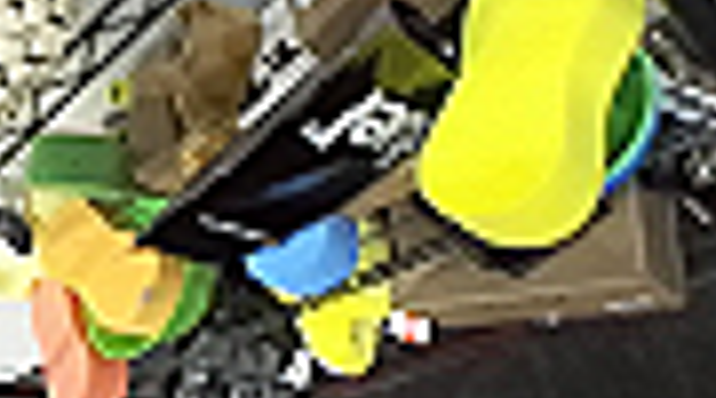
From pixel x=139, y=75, how far is pixel x=369, y=330 (mm)? A rough figure will do. Number only.

536

What distance is there between pixel x=202, y=362 and pixel x=202, y=107 (mm)? A rough figure will do. Number only.

502

Which object lies further away from the lens, pixel x=361, y=75 or pixel x=139, y=75?

pixel x=139, y=75

pixel x=202, y=107 further than 2000 mm from cam
Answer yes or no.

No.

What's the range from the camera to pixel x=369, y=330 (mm)? A rough figure will do. Number only.

1102

Depth comparison between pixel x=202, y=362 and pixel x=250, y=99: which is farther?

pixel x=202, y=362

